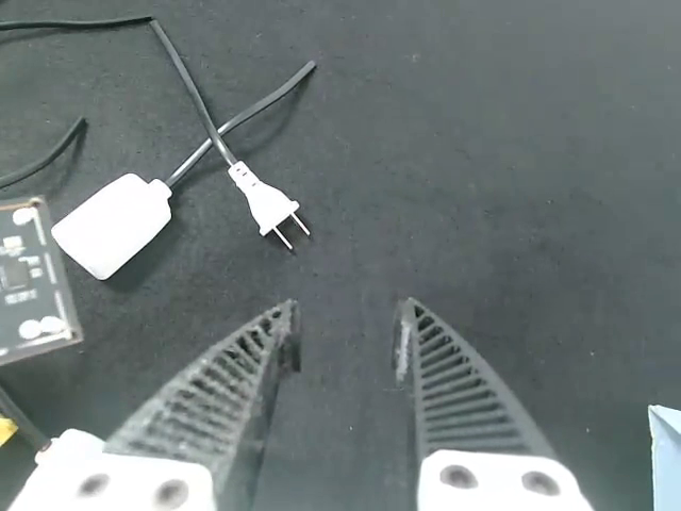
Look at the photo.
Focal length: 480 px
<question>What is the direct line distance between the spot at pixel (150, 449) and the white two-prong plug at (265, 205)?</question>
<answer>18.0 cm</answer>
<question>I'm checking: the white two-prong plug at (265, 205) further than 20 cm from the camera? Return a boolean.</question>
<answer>true</answer>
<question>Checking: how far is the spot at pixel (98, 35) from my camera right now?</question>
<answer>28.6 cm</answer>
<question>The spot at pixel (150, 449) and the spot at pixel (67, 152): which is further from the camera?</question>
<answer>the spot at pixel (67, 152)</answer>
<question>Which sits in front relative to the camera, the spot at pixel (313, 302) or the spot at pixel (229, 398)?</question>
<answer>the spot at pixel (229, 398)</answer>
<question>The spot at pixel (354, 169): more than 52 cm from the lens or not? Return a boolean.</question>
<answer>false</answer>
